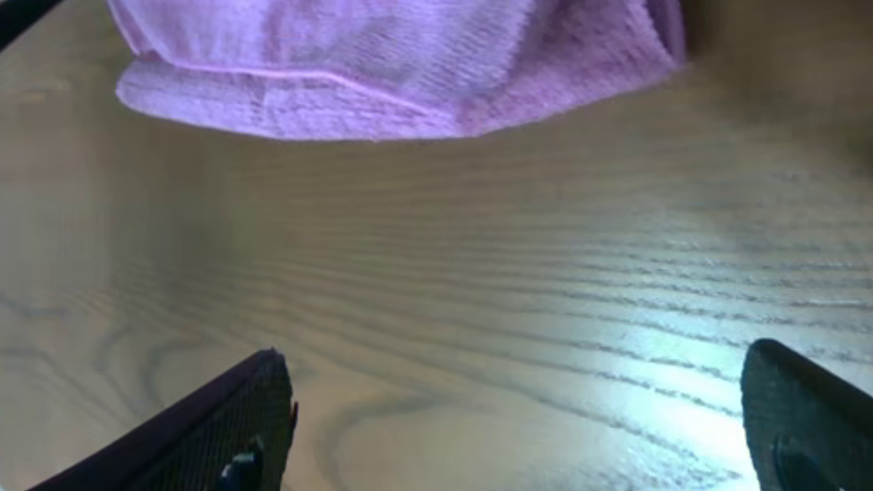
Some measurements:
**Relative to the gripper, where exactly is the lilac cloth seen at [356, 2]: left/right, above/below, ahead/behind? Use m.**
0.05 left, 0.04 up and 0.14 forward

